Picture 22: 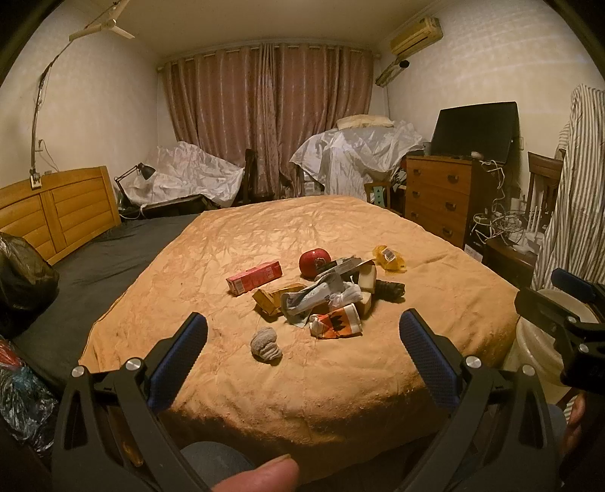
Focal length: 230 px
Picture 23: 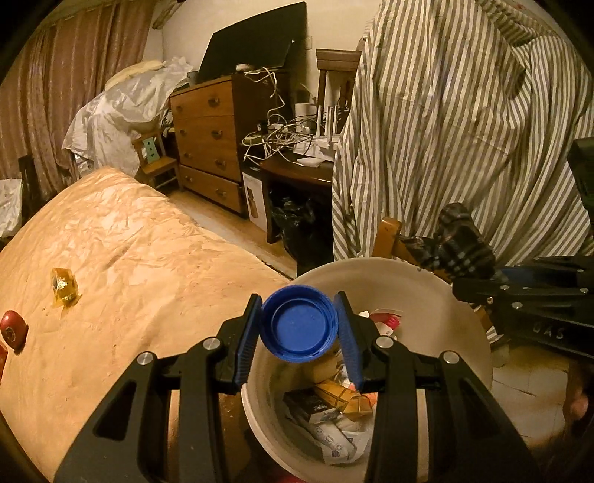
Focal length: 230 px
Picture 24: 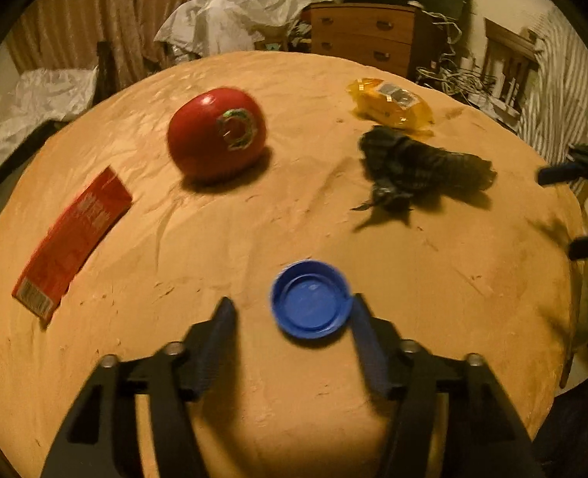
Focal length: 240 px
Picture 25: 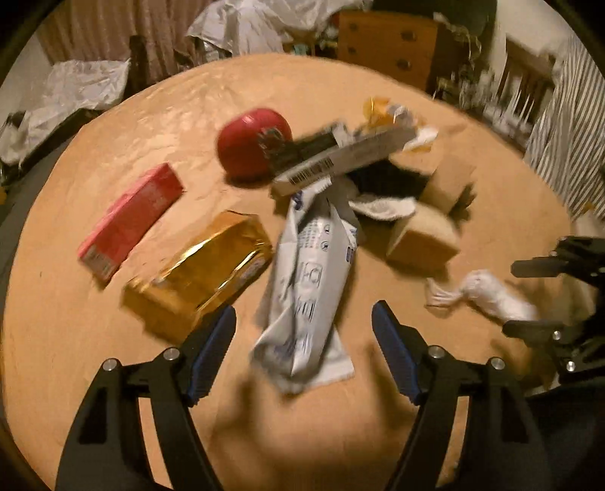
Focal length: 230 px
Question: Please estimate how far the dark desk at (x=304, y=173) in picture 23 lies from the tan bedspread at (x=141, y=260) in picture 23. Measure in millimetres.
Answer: ~610 mm

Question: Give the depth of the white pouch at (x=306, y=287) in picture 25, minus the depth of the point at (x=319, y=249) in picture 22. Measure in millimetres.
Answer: -444 mm

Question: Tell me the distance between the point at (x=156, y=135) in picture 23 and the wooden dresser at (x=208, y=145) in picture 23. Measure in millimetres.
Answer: ~768 mm

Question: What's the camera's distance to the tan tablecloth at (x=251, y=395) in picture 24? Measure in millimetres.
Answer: ~84 mm

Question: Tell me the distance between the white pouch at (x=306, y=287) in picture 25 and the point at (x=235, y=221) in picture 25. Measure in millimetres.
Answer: ~59 mm

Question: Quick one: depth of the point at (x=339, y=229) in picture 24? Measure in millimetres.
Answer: ~137 mm

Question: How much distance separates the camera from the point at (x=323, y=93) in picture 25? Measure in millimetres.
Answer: ~374 mm

